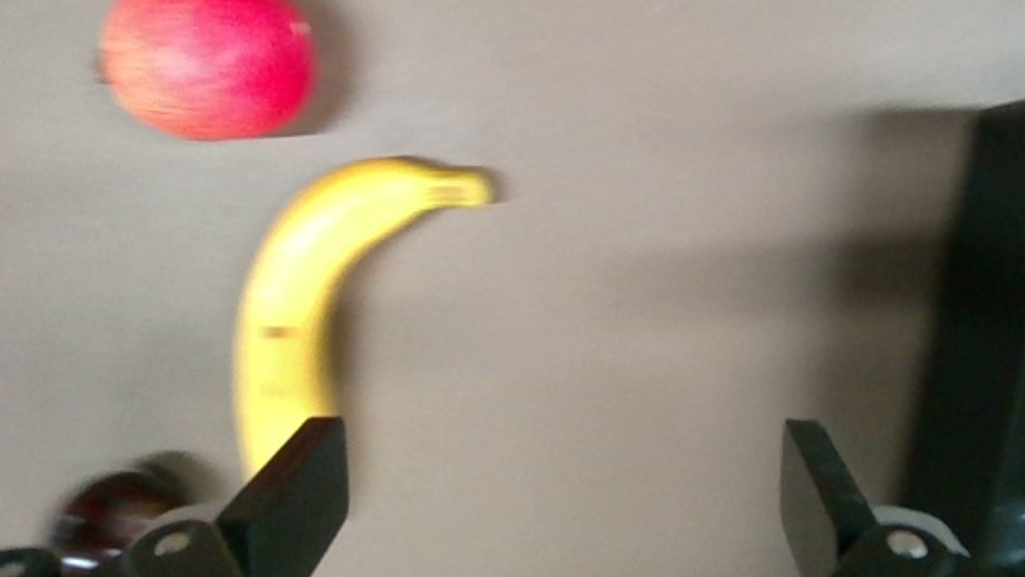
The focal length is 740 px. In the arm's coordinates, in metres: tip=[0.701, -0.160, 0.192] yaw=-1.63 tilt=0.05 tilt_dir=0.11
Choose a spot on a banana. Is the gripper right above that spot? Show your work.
Banana: pixel (309, 301)
Spot straight below the gripper: (593, 290)
Error right in the image: about -0.125 m
Error up in the image: about 0.005 m
Image right, in the arm's axes = (cos(yaw), sin(yaw)) = (cos(-1.63), sin(-1.63)) = (-0.059, -0.998)
Image up, in the arm's axes = (-sin(yaw), cos(yaw)) = (0.998, -0.059)
Move = error right * image right + error up * image up = -0.125 * (-0.059, -0.998) + 0.005 * (0.998, -0.059) = (0.012, 0.124) m
Target = tip + move = (0.701, -0.160) + (0.012, 0.124) = (0.713, -0.036) m
Length of the move = sqrt(0.012^2 + 0.124^2) = 0.125 m
Lined up (within 0.02 m)? 0.125 >= 0.02, so no
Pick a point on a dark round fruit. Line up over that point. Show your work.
Dark round fruit: pixel (113, 515)
Spot straight below the gripper: (593, 290)
Error right in the image: about -0.214 m
Error up in the image: about -0.088 m
Image right, in the arm's axes = (cos(yaw), sin(yaw)) = (cos(-1.63), sin(-1.63)) = (-0.059, -0.998)
Image up, in the arm's axes = (-sin(yaw), cos(yaw)) = (0.998, -0.059)
Move = error right * image right + error up * image up = -0.214 * (-0.059, -0.998) + (-0.088) * (0.998, -0.059) = (-0.075, 0.219) m
Target = tip + move = (0.701, -0.160) + (-0.075, 0.219) = (0.626, 0.059) m
Length of the move = sqrt((-0.075)^2 + 0.219^2) = 0.231 m
Lined up before the move (within 0.02 m)? 0.231 >= 0.02, so no
